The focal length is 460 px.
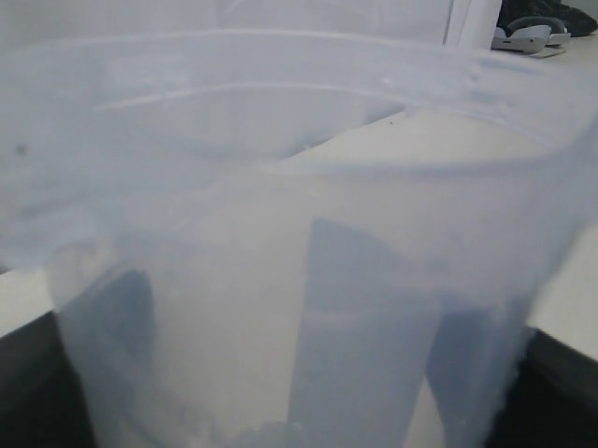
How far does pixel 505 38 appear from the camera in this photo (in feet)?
3.390

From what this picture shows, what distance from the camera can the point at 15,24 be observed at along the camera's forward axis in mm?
278

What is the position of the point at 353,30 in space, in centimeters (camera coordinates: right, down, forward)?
(6.4, -19.5, 52.1)

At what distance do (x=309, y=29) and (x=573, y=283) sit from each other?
327mm

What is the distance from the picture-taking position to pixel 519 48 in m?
1.030

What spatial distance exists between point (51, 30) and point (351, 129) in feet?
1.203

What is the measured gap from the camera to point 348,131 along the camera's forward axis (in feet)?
1.886

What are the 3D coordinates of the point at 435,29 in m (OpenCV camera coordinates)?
(0.200, -0.250, 0.667)

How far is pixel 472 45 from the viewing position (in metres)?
0.736

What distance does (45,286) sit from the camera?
0.285 meters

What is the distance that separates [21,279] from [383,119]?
1.550 ft

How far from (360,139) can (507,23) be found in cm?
85.4

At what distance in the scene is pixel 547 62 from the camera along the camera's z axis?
0.998 metres

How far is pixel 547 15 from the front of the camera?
142.7cm

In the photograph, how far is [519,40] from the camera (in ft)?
3.356

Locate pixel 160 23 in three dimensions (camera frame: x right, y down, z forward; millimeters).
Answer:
(-103, -135, 348)
